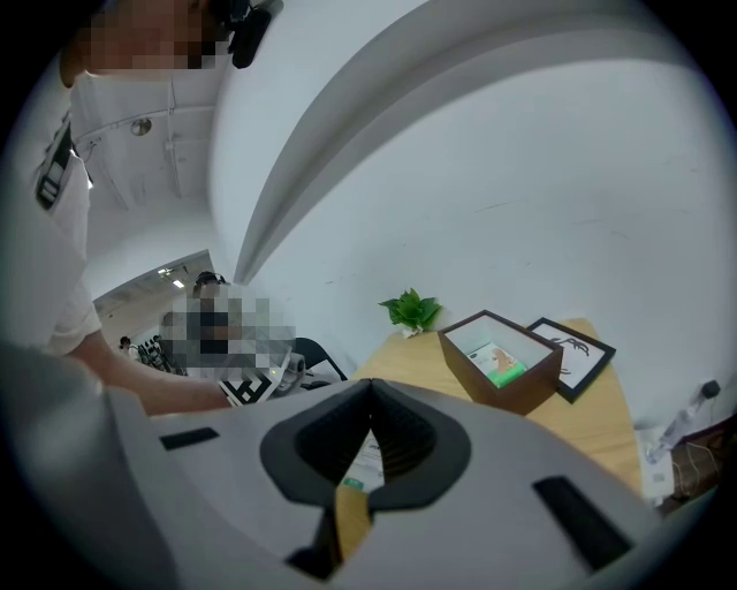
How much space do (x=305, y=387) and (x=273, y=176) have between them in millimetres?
777

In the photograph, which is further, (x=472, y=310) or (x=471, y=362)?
(x=472, y=310)

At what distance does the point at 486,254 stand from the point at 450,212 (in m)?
0.138

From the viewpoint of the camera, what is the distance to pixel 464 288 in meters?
0.450

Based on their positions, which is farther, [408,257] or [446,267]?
[408,257]

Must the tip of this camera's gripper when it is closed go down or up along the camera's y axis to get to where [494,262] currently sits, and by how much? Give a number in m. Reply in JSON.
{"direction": "up", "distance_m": 0.132}

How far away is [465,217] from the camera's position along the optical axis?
0.378 metres

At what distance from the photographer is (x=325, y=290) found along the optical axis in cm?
90.9

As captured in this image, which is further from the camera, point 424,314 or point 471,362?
point 424,314

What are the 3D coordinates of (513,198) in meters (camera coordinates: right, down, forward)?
(0.317, -0.212, 0.294)

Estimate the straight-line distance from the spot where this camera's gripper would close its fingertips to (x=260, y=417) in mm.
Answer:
65

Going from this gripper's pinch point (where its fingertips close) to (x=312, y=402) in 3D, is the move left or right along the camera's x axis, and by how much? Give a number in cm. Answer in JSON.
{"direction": "left", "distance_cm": 2.0}

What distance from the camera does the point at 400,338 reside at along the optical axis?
0.600 meters

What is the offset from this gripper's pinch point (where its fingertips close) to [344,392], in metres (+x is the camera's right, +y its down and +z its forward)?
(-0.007, 0.000, -0.020)

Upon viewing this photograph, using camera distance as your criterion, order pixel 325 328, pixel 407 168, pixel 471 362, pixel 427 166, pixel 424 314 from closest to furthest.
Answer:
pixel 471 362 < pixel 427 166 < pixel 407 168 < pixel 424 314 < pixel 325 328

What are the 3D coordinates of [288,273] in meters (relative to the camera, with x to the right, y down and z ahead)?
(-0.569, -0.141, 1.135)

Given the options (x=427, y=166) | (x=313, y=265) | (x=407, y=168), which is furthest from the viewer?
(x=313, y=265)

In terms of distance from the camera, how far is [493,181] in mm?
305

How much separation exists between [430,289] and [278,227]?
3.269ft

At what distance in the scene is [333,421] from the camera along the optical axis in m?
0.064

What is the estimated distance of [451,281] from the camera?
46.7cm

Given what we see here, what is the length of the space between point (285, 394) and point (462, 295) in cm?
47.5

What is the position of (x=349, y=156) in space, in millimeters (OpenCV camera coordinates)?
(-72, -470, 500)

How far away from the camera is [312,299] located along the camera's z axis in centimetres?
103.9

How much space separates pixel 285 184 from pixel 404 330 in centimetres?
81.6

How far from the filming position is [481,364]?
0.988 ft

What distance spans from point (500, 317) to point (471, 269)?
0.159 m
